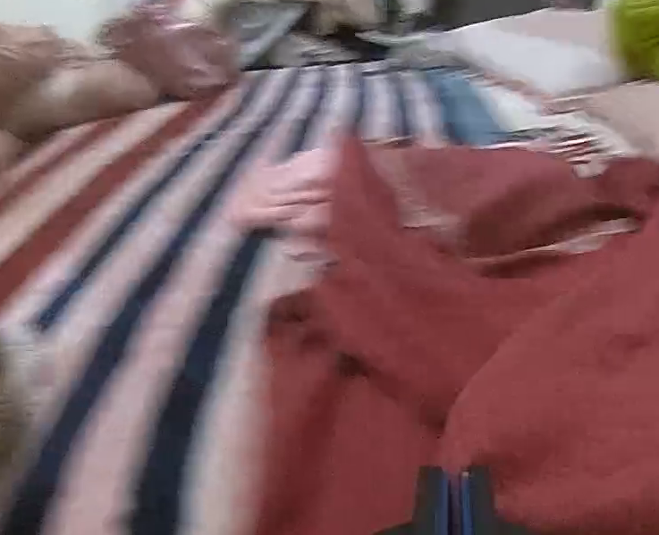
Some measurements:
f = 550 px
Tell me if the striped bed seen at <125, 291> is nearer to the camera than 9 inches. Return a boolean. False
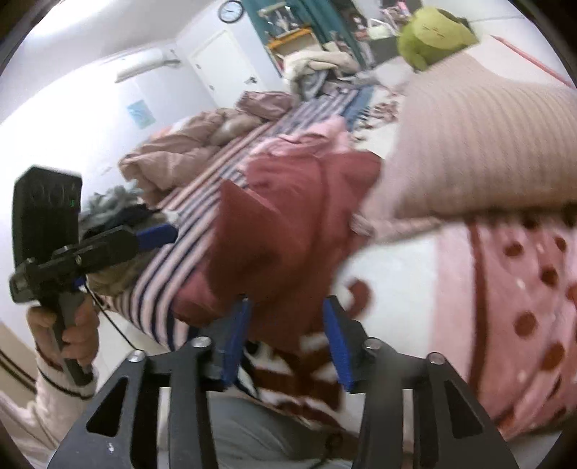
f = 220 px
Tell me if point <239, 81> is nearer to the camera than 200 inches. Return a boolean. True
